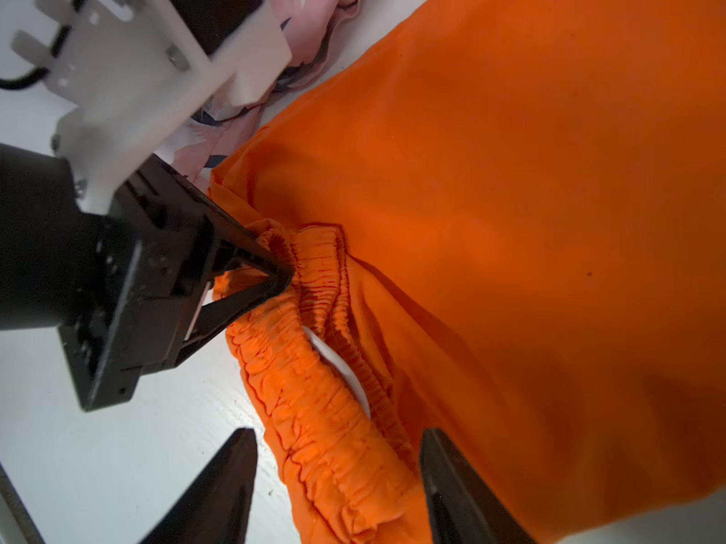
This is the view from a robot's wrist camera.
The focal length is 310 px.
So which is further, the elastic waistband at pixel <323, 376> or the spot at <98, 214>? The elastic waistband at pixel <323, 376>
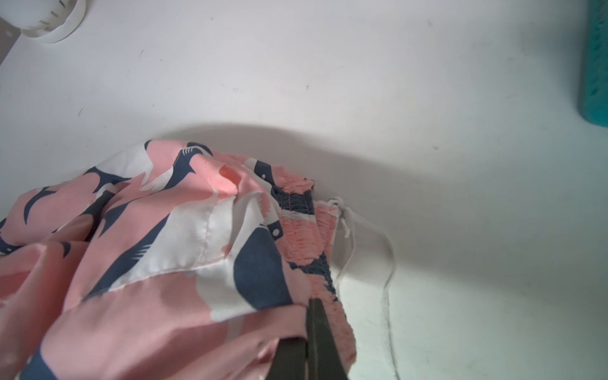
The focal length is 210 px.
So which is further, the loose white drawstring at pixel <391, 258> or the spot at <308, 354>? The loose white drawstring at pixel <391, 258>
